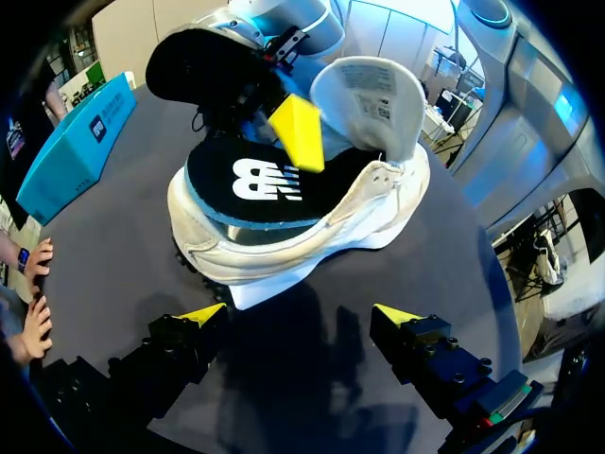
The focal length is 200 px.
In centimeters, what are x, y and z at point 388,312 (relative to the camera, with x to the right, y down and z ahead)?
(4.6, 4.2, 9.2)

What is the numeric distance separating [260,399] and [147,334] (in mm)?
132

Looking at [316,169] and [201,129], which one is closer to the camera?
[316,169]

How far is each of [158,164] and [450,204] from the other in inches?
18.34

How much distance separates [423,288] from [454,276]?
5.8 cm

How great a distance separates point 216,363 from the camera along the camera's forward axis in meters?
0.14

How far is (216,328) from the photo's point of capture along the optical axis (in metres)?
0.09

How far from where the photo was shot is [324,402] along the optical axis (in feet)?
0.44

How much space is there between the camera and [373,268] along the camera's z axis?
19.6 cm

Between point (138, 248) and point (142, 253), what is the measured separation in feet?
0.04

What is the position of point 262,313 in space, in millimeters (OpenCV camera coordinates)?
(-35, 75, 169)

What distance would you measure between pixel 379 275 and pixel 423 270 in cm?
6.0

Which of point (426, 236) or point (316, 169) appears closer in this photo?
point (316, 169)

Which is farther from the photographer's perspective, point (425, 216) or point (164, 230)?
point (425, 216)

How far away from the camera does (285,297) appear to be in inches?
7.00

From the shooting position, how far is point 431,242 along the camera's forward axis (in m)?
0.21

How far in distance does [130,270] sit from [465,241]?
44.9 cm

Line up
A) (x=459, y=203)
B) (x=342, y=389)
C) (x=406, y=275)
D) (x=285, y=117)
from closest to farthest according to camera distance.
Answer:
(x=285, y=117)
(x=342, y=389)
(x=406, y=275)
(x=459, y=203)

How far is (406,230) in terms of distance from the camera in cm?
22.0

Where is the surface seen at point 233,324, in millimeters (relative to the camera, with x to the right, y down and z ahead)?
(-61, 85, 162)

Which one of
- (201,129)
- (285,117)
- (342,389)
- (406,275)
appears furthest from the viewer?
(201,129)

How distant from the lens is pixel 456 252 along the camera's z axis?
0.695 ft

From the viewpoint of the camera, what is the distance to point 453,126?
5.010 feet
